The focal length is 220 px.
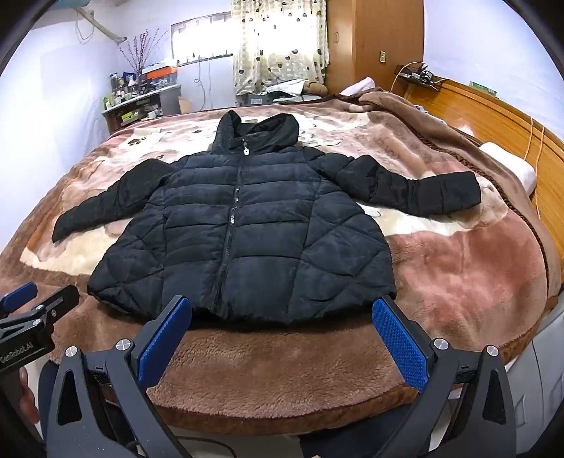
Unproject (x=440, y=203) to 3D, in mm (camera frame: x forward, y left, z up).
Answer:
(404, -373, 80)

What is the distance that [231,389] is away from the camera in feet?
0.658

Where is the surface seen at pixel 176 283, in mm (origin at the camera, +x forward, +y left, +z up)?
(288, 152, -66)

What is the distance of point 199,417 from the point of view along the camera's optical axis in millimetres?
173

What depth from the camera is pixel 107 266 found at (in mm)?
281

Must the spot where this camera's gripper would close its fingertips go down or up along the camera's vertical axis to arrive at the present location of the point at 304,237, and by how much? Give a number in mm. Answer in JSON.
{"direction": "up", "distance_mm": 37}

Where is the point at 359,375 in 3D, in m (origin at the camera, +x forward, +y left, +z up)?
(0.204, -0.091, -0.159)

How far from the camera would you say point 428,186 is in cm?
44.6

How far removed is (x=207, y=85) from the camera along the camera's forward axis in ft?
5.539

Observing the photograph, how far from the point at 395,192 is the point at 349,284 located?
31.7 centimetres

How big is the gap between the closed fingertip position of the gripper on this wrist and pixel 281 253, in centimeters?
19.4

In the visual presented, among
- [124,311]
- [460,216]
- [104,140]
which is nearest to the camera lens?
[124,311]

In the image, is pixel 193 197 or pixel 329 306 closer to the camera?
pixel 329 306

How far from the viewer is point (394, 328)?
8.5 centimetres

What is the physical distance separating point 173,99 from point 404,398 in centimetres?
236.9

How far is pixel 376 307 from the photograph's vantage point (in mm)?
108

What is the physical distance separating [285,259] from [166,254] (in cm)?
21.0

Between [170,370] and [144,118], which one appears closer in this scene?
[170,370]

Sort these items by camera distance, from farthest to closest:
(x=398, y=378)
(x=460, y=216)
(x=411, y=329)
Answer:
(x=460, y=216) > (x=398, y=378) > (x=411, y=329)

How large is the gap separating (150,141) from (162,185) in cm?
59.1

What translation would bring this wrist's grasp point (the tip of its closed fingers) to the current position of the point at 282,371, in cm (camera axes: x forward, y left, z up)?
(8.7, -0.1, -11.6)

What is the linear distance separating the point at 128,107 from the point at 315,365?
2.425 meters

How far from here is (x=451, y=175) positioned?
41.1cm

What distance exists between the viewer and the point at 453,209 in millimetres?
386

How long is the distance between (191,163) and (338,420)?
2.105ft

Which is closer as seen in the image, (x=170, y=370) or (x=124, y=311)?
(x=170, y=370)

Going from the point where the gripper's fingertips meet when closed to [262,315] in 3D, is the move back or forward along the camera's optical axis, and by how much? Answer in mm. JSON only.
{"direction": "forward", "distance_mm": 118}
